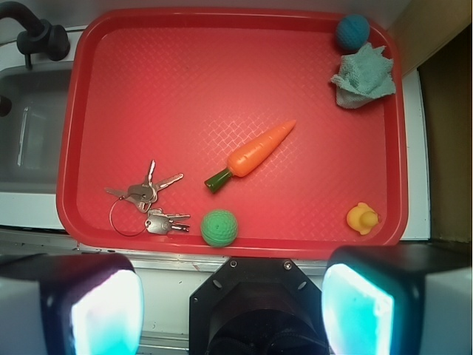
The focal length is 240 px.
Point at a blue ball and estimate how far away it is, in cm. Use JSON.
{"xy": [352, 32], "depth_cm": 26.9}
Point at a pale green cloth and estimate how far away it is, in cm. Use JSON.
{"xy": [363, 79], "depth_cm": 27.2}
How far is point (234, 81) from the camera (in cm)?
30.2
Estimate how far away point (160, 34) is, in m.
0.313
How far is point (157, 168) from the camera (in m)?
0.294
